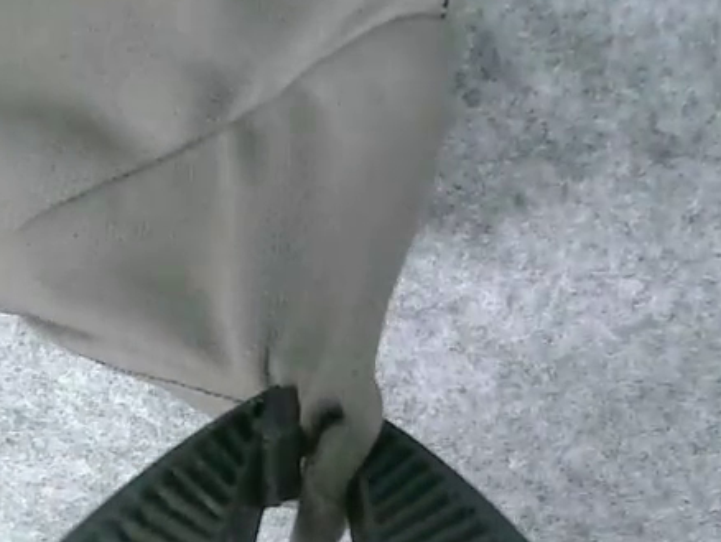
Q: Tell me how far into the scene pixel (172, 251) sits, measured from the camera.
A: approx. 0.177 metres
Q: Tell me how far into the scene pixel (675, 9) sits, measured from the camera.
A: approx. 0.169 metres
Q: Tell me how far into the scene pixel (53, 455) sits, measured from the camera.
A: approx. 0.222 metres
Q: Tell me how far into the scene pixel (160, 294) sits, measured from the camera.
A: approx. 0.180 metres
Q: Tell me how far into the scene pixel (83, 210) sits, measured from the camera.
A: approx. 0.177 metres
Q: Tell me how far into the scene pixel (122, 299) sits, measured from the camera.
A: approx. 0.180 metres
